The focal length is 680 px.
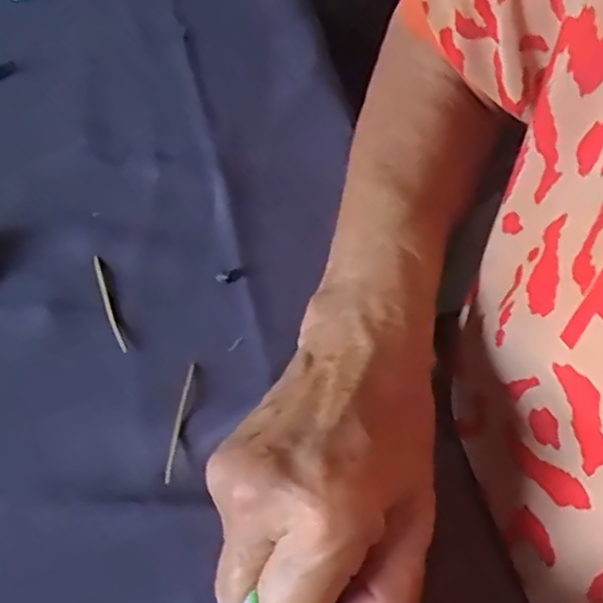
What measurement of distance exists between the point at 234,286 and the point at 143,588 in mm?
147

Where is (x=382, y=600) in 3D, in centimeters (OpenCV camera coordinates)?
(2.6, 9.5, 20.8)

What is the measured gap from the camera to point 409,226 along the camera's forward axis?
10.25 inches

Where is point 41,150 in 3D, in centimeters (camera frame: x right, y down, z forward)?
(-14.1, -8.2, 37.9)

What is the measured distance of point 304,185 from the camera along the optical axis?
373 millimetres

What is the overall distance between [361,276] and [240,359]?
8.6cm

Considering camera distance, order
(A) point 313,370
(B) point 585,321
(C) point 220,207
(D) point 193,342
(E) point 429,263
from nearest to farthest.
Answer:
1. (B) point 585,321
2. (A) point 313,370
3. (E) point 429,263
4. (D) point 193,342
5. (C) point 220,207

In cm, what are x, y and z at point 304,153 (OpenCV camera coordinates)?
(0.2, -8.4, 38.8)

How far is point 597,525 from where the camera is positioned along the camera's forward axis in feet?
0.730

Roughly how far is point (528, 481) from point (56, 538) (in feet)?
0.593

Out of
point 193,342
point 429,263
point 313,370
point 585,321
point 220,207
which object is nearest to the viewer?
point 585,321

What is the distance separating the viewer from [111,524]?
0.259 metres

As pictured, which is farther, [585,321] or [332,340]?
[332,340]

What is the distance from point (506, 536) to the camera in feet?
0.855

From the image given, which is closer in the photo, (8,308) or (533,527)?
(533,527)

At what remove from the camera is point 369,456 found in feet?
0.661

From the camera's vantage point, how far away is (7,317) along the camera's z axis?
12.53 inches

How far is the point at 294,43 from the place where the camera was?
448 mm

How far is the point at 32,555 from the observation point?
252 millimetres

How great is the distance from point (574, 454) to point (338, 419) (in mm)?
86

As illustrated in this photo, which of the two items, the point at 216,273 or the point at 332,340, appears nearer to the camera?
the point at 332,340

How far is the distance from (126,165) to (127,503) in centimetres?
19.4

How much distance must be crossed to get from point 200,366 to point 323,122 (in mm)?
175
